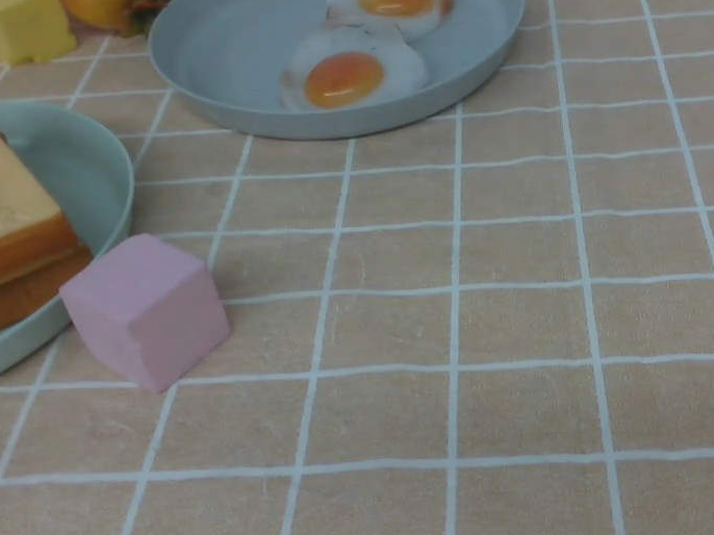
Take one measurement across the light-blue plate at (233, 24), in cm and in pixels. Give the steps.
Physical span: about 18.4 cm
Edges: (152, 59), (521, 15)
Span in pixels = sqrt((521 - 152)^2 + (59 - 15)^2) = 372 px
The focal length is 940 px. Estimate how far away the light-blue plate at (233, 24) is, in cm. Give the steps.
Distance from the camera = focal length * physical span / span in pixels = 940 * 18.4 / 372 = 46.5 cm
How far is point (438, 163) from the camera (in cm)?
40.6
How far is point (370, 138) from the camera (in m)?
0.425
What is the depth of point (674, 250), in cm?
35.1
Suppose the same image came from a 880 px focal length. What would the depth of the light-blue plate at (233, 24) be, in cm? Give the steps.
Distance from the camera = focal length * physical span / span in pixels = 880 * 18.4 / 372 = 43.5 cm
